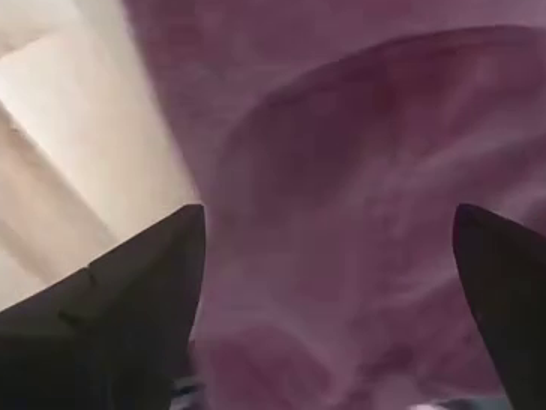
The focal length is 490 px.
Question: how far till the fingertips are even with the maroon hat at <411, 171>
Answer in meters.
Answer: 0.016

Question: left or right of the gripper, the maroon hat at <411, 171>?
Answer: right

